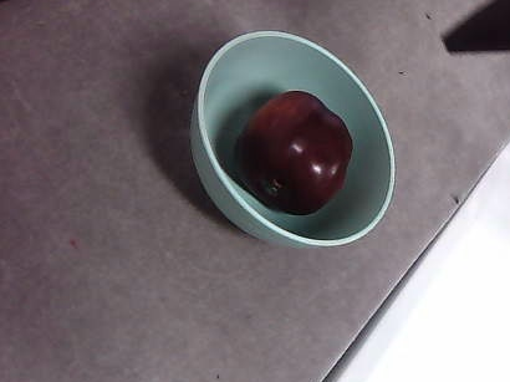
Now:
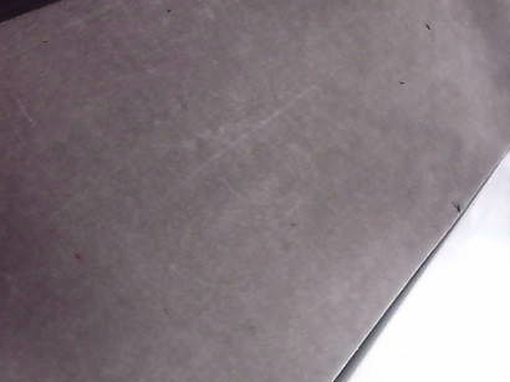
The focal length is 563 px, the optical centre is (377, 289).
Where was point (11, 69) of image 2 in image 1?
[7, 52]
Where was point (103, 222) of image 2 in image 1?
[99, 208]
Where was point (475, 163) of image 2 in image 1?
[474, 155]
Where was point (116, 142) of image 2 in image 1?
[112, 128]
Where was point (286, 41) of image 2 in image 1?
[285, 29]
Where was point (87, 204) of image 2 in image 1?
[83, 190]
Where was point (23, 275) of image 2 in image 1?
[17, 261]
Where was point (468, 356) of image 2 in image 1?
[465, 348]
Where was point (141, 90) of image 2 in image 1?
[138, 75]
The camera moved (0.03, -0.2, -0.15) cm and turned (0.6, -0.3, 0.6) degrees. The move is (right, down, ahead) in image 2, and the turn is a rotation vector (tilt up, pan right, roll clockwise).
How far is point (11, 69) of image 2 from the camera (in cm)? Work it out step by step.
In image 1: (7, 52)
Lens distortion: small
Corrected for the turn = (7, 52) rotated by (-0.6, 0.3, -0.6) degrees = (10, 64)
Parallax in y = 64 − 69 = -5 px, too small to triangulate
Estimated depth ≈ 27.6 cm
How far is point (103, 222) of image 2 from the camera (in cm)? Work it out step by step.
In image 1: (99, 208)
Lens distortion: small
Corrected for the turn = (99, 208) rotated by (-0.6, 0.3, -0.6) degrees = (102, 217)
Parallax in y = 217 − 222 = -5 px, too small to triangulate
Estimated depth ≈ 28.6 cm
